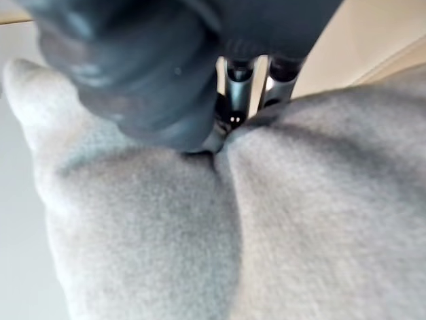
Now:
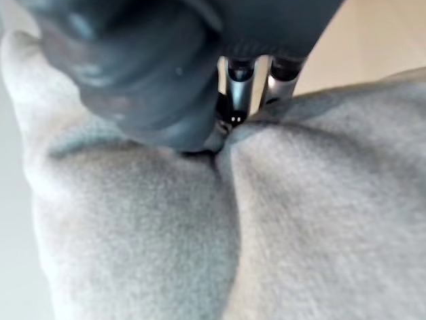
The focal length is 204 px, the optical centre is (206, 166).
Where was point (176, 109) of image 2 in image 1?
on the gripper
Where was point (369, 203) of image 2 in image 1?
moved
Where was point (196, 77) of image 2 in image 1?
on the gripper
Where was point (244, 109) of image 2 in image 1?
on the gripper
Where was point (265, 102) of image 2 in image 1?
on the gripper
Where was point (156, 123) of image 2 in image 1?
on the gripper
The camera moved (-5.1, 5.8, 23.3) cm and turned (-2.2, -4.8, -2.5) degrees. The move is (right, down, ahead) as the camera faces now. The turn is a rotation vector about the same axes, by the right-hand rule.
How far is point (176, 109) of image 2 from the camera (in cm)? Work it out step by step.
Match in image 1: it moves with the camera, so can't triangulate
Depth ~ 6.3 cm
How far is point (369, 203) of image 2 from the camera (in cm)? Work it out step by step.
Match in image 1: it moved, so can't triangulate
Depth ~ 6.8 cm
